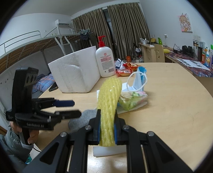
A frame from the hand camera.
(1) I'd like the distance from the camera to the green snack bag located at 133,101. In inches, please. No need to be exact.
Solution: Around 7 in.
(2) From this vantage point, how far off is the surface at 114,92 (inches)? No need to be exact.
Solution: Around 4 in.
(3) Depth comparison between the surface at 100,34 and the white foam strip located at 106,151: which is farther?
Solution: The surface at 100,34 lies farther out.
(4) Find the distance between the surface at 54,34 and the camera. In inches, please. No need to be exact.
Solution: 83 in or so.
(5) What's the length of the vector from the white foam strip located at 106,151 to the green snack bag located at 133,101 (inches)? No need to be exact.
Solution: Around 5 in, point to point.
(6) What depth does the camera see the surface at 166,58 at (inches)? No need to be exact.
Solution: That's 26 in.
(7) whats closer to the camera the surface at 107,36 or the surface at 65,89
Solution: The surface at 65,89, it seems.
